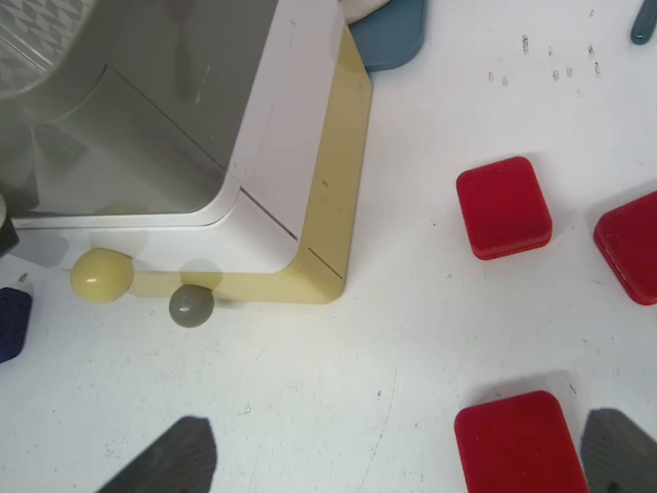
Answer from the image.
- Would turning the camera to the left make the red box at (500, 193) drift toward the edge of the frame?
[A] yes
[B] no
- A
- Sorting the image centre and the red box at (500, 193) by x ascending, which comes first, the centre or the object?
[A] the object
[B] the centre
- B
